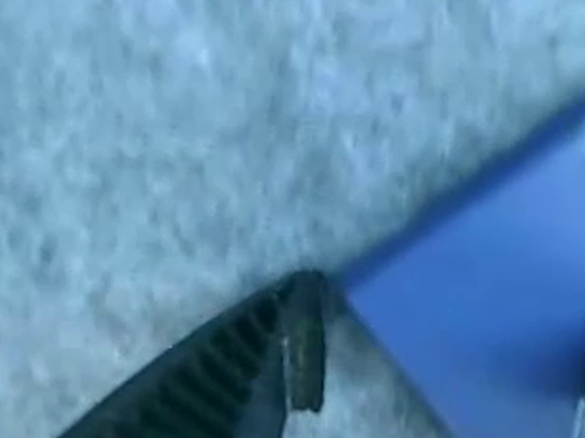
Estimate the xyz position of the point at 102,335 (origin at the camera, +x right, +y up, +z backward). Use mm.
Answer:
(-25, -16, -122)

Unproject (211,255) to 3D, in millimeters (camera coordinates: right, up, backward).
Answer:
(-11, -5, -117)

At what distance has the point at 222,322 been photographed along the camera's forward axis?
0.108m

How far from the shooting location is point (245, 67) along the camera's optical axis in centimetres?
10.9

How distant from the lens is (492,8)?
0.340 feet

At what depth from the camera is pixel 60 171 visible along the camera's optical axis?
11.5 centimetres

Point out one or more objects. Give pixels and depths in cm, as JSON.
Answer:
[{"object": "dark blue triangle", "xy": [509, 285], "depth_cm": 10.9}]

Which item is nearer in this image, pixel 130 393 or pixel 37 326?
pixel 130 393

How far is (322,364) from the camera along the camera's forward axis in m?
0.114

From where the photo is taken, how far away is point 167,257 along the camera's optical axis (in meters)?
0.118

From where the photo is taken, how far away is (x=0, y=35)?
0.111m

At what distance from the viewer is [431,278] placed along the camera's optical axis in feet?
0.363

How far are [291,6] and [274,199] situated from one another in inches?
1.00

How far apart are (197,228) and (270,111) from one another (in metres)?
0.019

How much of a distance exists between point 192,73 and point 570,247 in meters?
0.053

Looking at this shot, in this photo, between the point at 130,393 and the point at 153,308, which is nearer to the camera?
the point at 130,393

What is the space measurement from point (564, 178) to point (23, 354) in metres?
0.076
